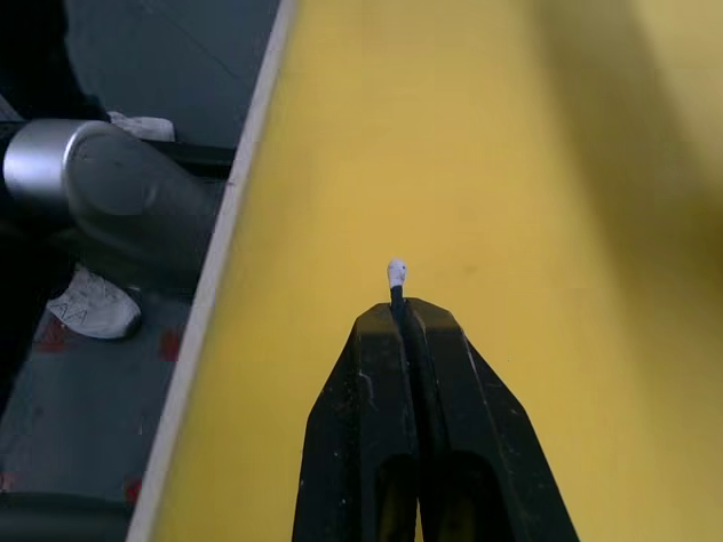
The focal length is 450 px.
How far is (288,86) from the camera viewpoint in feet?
0.492

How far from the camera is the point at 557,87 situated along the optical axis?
6.80 inches

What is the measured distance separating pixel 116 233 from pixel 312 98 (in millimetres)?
210

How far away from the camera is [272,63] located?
15.5cm

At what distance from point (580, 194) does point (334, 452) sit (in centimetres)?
12.8

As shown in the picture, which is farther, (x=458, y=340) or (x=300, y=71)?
(x=300, y=71)

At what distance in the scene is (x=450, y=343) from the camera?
0.074m

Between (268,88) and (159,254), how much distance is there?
227 millimetres

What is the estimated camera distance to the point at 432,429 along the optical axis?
0.063 m

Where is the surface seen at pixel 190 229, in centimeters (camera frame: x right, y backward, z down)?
(-13.2, -34.5, -3.2)

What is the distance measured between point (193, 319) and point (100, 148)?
0.230 metres

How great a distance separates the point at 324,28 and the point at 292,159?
0.062 m

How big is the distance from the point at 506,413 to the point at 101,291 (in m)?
0.868

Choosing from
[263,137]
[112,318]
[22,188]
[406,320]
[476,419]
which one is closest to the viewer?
[476,419]

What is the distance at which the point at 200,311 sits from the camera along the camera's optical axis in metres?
0.107

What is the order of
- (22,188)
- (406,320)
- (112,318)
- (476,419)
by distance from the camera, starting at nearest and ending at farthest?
(476,419) < (406,320) < (22,188) < (112,318)

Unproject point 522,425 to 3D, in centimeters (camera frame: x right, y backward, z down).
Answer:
(2.3, -6.4, 2.2)

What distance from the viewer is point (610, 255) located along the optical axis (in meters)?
0.140

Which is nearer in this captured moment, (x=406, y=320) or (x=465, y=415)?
(x=465, y=415)

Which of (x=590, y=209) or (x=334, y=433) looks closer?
(x=334, y=433)

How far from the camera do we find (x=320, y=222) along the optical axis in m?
0.131

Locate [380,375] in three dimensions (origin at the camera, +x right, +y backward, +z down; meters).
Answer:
(0.003, -0.068, 0.016)

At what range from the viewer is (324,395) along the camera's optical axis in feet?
0.229
